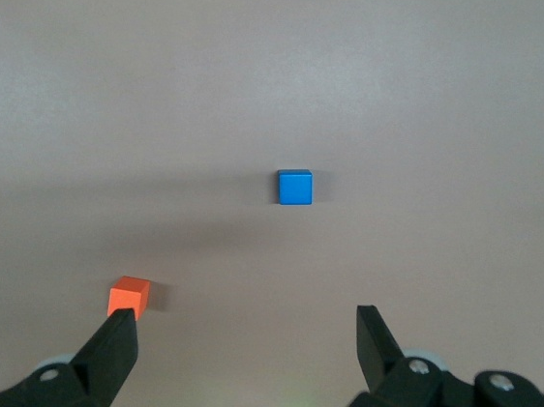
1. Width across the blue block seen at (295, 182), please. Tell me briefly.
0.050 m, roughly.
2. What is the distance between the orange-red cube seen at (130, 291) and the blue block seen at (295, 182), measured point to point? Tell me briefly.
Close to 0.319 m.
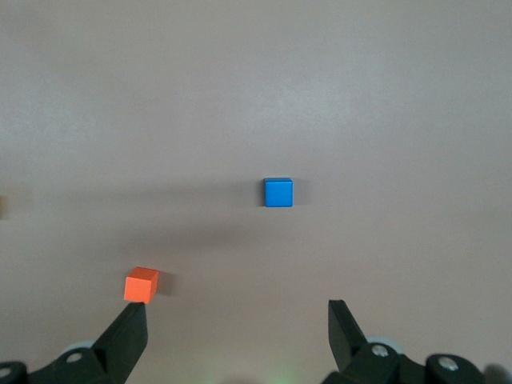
3. What is the distance between the orange-red cube seen at (141, 284) and the blue block seen at (278, 187), measured point to point? Tell me briefly.
Close to 0.324 m.
